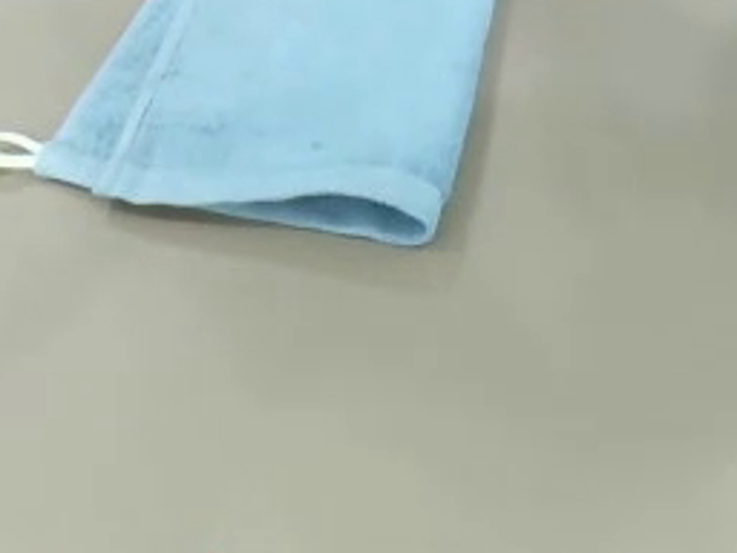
farther item, the towel at (315, 12) vs the surface at (119, 234):
towel at (315, 12)
Euclidean the towel at (315, 12)–the surface at (516, 205) (metres):
0.156
the surface at (698, 286) or the surface at (286, 36) in front:
surface at (698, 286)
the surface at (367, 349) range from camera (metres):
0.396
the surface at (516, 205) range from camera (metres):
0.437
